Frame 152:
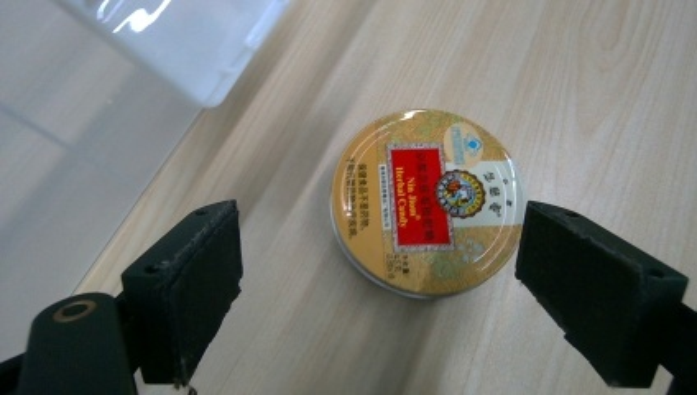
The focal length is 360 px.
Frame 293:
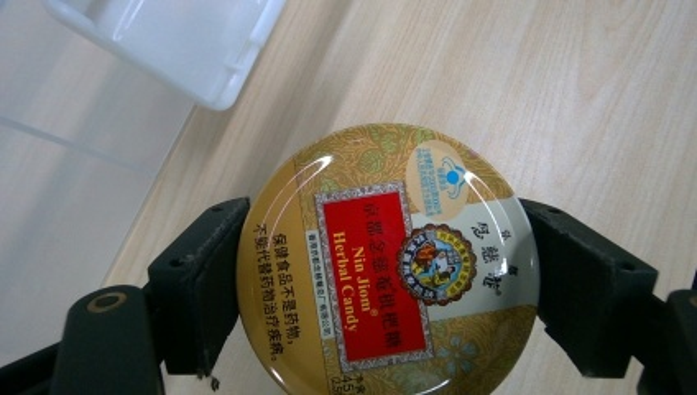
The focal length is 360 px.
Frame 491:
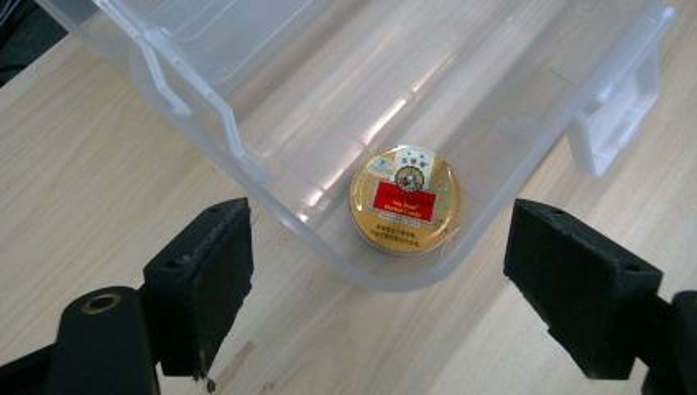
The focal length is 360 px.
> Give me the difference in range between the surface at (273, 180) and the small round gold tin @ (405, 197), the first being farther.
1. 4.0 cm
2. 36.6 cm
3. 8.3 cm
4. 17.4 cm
1
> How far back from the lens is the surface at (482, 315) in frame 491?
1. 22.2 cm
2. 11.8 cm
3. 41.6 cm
1
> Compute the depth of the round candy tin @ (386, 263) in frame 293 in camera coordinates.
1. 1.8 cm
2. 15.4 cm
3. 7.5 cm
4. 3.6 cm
3
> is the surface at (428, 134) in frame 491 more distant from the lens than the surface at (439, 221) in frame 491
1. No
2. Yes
2
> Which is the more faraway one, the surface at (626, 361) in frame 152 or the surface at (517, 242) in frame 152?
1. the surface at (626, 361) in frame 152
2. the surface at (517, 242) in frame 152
2
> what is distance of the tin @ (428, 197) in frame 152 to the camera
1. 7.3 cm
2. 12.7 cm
2
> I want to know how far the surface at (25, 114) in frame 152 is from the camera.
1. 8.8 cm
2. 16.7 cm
2
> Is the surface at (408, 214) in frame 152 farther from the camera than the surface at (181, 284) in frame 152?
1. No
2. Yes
2
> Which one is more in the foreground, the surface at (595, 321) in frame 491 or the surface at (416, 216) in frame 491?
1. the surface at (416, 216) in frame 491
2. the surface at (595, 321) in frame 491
2
